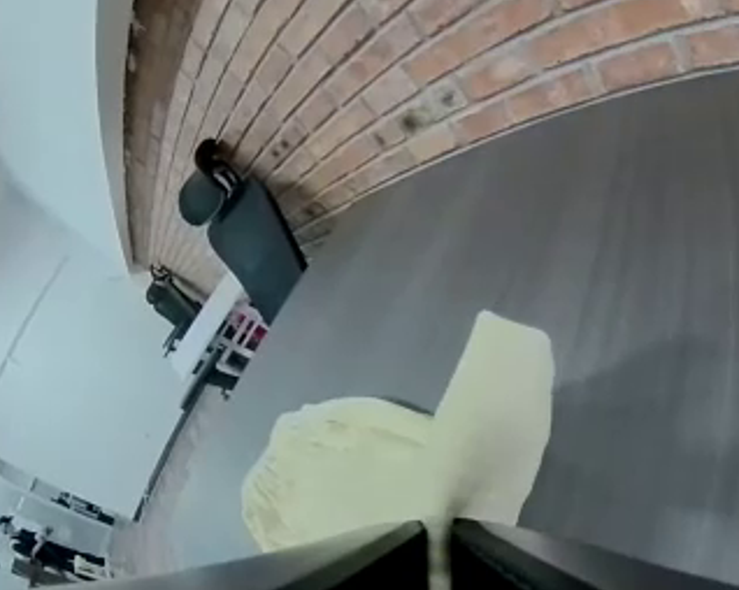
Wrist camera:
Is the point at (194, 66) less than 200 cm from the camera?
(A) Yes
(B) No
(A) Yes

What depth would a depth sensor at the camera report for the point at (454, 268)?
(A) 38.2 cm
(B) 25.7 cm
(A) 38.2 cm

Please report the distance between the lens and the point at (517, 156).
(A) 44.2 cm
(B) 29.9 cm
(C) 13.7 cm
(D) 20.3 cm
(A) 44.2 cm

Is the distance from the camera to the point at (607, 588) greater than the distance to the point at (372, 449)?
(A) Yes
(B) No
(B) No

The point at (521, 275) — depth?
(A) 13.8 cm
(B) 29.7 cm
(B) 29.7 cm

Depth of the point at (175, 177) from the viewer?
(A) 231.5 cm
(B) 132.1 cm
(B) 132.1 cm

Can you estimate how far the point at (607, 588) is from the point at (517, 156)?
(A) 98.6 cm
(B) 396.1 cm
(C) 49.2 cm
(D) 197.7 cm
(C) 49.2 cm

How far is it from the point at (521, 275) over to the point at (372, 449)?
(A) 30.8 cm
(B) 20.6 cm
(B) 20.6 cm

